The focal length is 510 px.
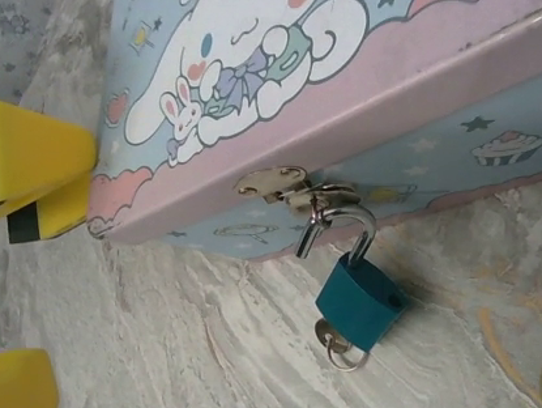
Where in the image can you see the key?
(337, 347)

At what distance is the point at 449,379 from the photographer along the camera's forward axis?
0.490 feet

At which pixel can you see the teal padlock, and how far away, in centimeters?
(359, 300), 15.3 centimeters

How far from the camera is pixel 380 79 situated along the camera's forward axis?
0.095 m

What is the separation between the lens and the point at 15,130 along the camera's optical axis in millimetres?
168

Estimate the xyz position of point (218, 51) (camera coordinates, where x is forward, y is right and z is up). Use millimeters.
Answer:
(141, -14, 43)

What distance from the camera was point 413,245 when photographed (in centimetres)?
16.8

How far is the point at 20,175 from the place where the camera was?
0.546 ft

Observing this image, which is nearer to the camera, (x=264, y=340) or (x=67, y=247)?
(x=264, y=340)

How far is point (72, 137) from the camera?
18.4 centimetres

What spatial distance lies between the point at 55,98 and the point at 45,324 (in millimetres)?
231

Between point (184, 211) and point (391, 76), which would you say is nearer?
point (391, 76)

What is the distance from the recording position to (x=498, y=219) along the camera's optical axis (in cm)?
14.8

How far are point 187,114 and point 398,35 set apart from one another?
0.073 metres

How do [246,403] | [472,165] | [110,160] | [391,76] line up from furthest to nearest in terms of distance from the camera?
1. [246,403]
2. [110,160]
3. [472,165]
4. [391,76]

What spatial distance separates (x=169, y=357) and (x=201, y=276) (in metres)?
0.044

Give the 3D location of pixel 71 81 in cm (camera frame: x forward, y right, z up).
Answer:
(48.4, -18.9, 11.6)

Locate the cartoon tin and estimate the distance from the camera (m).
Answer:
(396, 18), 0.094 m

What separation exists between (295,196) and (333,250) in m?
0.064

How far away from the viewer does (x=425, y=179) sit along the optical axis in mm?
136
